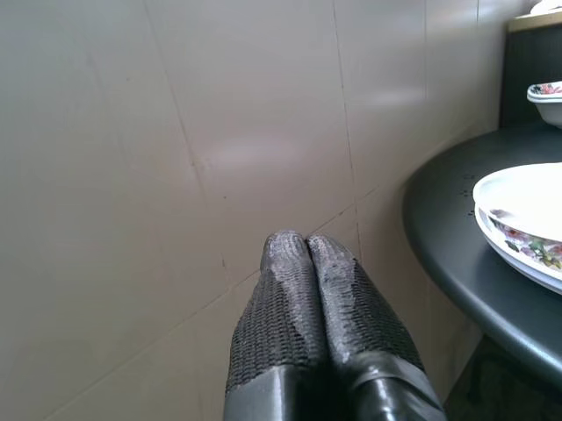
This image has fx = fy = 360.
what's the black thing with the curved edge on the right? It's a round black tabletop or shelf with dishes on it.
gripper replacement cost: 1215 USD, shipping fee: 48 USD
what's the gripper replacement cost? The gripper replacement costs 1215 USD.
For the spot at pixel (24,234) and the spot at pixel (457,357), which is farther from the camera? the spot at pixel (457,357)
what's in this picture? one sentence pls A dark gripper points at a shiny beige tiled wall, with floral-patterned white dishes on a round black surface at the right.
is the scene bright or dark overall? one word Bright
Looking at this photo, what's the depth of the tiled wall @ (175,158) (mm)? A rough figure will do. roughly 251 millimetres
